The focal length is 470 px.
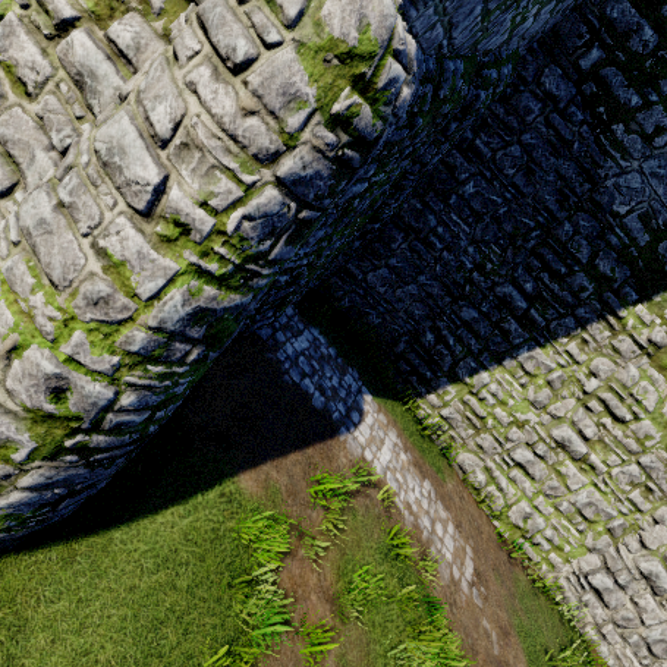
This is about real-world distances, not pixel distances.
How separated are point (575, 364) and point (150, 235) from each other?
1084 cm

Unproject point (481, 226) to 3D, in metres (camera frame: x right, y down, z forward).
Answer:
(3.34, -2.48, 10.60)

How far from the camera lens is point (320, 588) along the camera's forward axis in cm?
706

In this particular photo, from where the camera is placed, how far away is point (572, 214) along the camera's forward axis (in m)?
10.4

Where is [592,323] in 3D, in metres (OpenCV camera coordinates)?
(5.81, -0.31, 10.90)

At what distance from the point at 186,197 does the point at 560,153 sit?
964cm

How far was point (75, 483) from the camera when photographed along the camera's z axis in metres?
4.06

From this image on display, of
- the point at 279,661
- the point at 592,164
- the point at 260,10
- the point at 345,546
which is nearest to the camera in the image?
the point at 260,10

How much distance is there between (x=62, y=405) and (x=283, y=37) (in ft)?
9.47

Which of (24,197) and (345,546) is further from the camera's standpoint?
(345,546)

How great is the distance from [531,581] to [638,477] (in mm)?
3490

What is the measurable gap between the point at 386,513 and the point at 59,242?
288 inches

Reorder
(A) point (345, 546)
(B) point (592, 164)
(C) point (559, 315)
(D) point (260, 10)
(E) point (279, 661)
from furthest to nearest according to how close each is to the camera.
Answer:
(C) point (559, 315) → (B) point (592, 164) → (A) point (345, 546) → (E) point (279, 661) → (D) point (260, 10)

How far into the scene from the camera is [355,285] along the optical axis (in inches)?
435

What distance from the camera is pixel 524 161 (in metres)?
10.0

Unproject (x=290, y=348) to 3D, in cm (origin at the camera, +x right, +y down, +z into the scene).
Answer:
(-83, 23, 896)

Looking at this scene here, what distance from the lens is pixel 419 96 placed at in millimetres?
5016

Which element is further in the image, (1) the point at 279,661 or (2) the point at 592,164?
(2) the point at 592,164

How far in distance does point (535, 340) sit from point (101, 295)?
1035 cm

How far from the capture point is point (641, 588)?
12389 mm

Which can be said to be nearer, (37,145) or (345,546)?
(37,145)

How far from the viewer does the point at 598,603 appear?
12601 mm

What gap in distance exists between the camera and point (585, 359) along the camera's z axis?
11207 millimetres
